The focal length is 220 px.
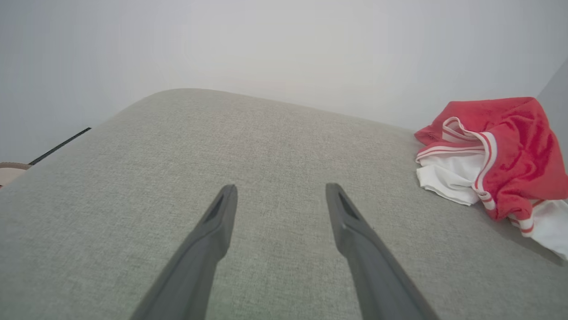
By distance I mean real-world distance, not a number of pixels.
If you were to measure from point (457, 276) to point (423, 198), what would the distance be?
83 millimetres

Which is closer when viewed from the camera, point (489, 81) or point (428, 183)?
point (428, 183)

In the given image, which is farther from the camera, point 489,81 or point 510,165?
point 489,81

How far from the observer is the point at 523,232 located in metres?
0.203

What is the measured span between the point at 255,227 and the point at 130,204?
116 mm

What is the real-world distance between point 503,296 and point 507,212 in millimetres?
84

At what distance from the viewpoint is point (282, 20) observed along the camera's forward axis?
54.3 cm

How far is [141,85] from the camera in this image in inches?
28.68

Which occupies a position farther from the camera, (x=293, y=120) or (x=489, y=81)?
(x=489, y=81)

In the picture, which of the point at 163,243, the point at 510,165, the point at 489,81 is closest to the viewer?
the point at 163,243

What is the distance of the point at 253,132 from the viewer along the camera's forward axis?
314mm

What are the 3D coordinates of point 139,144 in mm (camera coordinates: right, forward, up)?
(-179, 273, 20)

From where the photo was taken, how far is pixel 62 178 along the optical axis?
8.75 inches

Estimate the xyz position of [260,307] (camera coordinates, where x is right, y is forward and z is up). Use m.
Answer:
(-0.016, 0.154, -0.100)

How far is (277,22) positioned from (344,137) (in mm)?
396

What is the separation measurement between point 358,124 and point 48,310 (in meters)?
0.407

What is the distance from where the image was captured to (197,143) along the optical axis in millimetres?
281

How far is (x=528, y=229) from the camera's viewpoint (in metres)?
0.201

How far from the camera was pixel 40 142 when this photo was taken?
2.603ft

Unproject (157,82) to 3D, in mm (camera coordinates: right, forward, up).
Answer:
(-410, 709, 252)

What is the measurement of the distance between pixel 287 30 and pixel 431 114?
1.507 feet

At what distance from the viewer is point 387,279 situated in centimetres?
6.2

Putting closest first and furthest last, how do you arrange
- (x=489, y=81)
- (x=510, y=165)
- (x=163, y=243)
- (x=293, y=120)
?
(x=163, y=243) < (x=510, y=165) < (x=293, y=120) < (x=489, y=81)
